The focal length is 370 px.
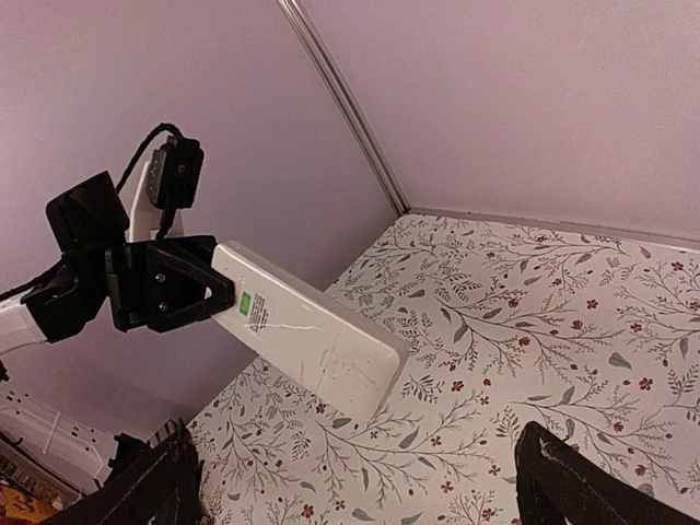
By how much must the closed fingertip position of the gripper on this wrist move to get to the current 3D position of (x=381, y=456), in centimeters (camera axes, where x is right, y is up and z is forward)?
(3.5, -18.9, 32.4)

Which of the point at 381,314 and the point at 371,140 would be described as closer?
the point at 381,314

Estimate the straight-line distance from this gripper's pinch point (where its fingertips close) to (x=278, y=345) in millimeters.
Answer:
128

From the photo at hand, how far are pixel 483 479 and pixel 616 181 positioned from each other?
0.46 m

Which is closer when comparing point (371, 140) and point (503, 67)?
point (503, 67)

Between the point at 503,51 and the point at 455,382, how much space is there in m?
0.47

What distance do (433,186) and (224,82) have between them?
1.598 feet

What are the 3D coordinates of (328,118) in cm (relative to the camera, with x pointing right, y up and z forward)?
(-5.0, 31.1, 77.9)

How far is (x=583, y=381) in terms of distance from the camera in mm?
356

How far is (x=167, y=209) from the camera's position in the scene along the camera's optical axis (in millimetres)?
259

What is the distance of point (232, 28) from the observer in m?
0.61

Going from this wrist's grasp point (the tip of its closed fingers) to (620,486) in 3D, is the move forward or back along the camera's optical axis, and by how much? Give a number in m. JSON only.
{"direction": "back", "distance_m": 0.040}

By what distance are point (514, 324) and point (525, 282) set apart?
0.08 metres

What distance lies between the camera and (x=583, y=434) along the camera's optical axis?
12.17 inches

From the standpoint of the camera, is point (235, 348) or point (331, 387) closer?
point (331, 387)

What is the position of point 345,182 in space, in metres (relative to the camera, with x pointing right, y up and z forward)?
(-0.015, 0.177, 0.830)

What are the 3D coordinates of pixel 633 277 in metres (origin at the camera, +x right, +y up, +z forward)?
(0.389, -0.023, 0.414)

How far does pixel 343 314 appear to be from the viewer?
0.20m

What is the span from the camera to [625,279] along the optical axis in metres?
0.42

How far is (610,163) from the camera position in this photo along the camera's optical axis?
1.472ft

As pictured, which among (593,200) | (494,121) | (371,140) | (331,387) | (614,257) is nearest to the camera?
(331,387)

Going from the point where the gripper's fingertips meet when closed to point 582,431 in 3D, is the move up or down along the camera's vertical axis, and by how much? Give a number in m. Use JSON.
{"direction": "down", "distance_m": 0.127}

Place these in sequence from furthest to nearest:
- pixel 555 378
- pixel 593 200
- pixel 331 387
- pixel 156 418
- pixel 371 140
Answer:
pixel 371 140, pixel 156 418, pixel 593 200, pixel 555 378, pixel 331 387

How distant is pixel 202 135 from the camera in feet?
2.06

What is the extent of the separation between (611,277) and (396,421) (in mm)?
357

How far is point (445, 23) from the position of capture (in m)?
0.49

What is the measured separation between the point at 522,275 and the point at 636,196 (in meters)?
0.22
